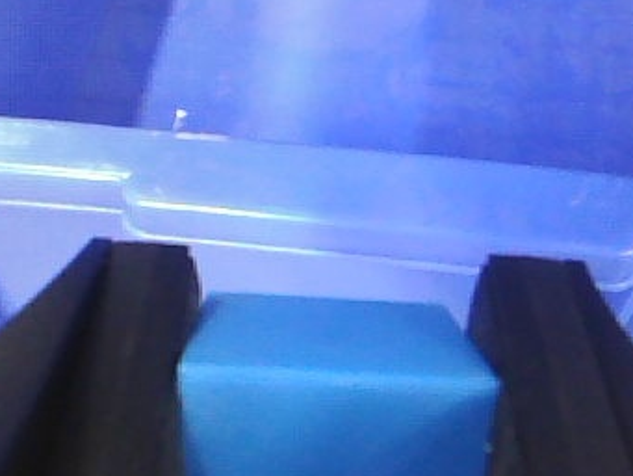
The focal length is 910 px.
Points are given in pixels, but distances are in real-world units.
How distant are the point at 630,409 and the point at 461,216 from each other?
0.427ft

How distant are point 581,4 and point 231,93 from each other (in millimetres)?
193

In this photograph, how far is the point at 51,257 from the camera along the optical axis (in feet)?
0.950

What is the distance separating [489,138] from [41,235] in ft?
0.754

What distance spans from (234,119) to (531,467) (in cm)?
36.7

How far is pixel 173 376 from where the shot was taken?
95 millimetres

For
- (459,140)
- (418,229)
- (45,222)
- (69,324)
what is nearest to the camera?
(69,324)

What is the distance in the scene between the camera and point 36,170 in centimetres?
22.5

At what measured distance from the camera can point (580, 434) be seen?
0.281 feet

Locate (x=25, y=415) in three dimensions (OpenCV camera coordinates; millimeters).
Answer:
(-24, 14, 79)

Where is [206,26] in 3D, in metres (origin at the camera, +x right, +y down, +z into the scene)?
(-0.057, -0.110, 0.470)

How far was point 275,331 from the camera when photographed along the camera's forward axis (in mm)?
104

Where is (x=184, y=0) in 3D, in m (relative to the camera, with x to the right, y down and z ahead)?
(-0.070, -0.126, 0.479)

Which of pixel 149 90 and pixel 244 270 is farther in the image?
pixel 149 90

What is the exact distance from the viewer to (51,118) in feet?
1.376

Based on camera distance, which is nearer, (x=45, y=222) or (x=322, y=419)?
(x=322, y=419)

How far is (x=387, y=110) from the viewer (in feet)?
1.445

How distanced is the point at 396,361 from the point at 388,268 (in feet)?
0.509

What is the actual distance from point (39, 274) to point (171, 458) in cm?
22.3

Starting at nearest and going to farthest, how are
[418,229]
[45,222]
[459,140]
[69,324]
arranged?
[69,324] < [418,229] < [45,222] < [459,140]

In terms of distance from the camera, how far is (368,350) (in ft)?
0.337

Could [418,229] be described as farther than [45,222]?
No

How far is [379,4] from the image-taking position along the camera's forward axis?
0.480 metres
